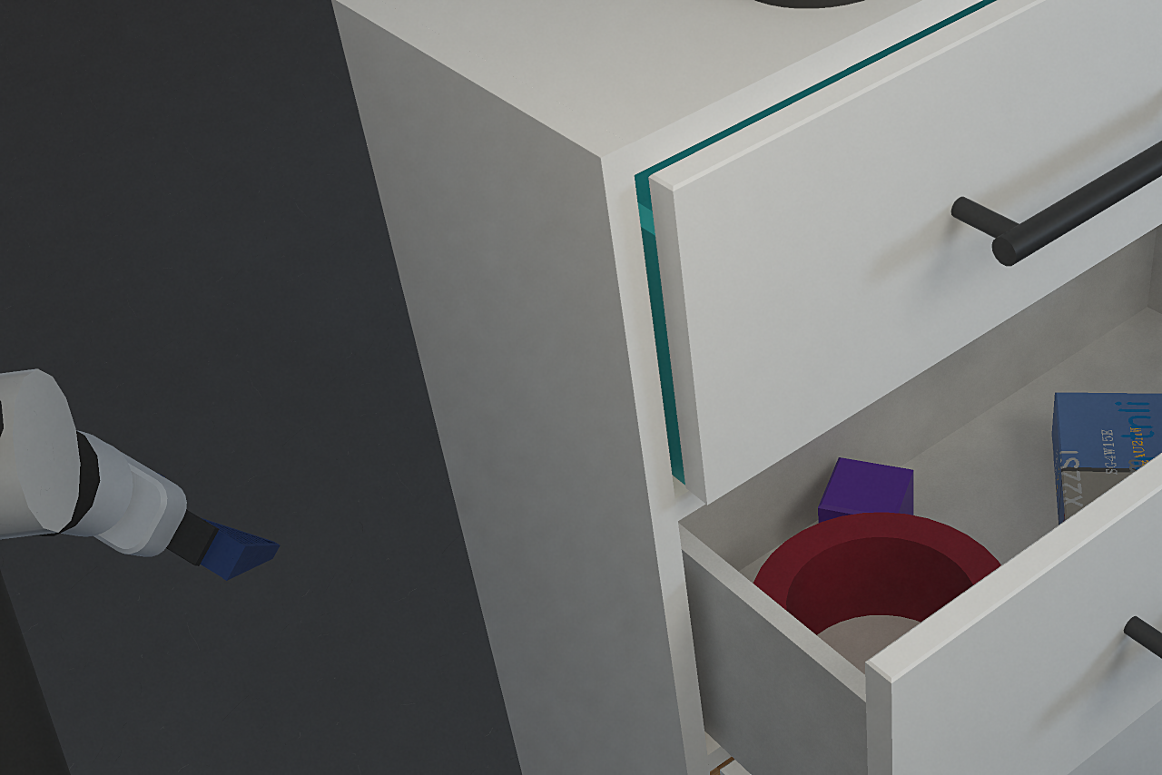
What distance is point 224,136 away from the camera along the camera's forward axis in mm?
1760

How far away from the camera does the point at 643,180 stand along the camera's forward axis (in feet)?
2.29

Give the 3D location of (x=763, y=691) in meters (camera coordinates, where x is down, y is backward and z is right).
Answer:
(0.114, -0.589, 0.068)

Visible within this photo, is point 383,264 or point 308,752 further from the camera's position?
point 383,264

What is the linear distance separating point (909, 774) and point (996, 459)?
0.26 metres

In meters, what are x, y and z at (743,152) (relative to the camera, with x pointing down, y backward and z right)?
(-0.072, -0.481, 0.049)

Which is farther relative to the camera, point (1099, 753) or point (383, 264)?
point (383, 264)

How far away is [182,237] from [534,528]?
104.1 centimetres

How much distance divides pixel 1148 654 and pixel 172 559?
821mm

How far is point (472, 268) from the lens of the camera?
0.58m

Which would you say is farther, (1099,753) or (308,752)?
(308,752)

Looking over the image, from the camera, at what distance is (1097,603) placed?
1.842ft

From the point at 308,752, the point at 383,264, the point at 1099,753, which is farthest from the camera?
the point at 383,264

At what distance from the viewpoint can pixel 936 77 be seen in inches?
20.39

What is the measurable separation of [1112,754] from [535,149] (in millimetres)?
561

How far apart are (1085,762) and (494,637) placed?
0.33m

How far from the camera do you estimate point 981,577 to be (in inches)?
25.04

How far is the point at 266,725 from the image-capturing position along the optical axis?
1.09 m

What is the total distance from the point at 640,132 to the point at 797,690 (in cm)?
21.5

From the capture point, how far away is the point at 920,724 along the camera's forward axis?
1.719 feet

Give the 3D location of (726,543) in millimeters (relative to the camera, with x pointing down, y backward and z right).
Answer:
(70, -707, 65)

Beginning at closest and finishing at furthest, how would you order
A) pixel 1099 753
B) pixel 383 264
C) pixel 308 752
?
pixel 1099 753 < pixel 308 752 < pixel 383 264

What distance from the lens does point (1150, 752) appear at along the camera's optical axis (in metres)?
0.91
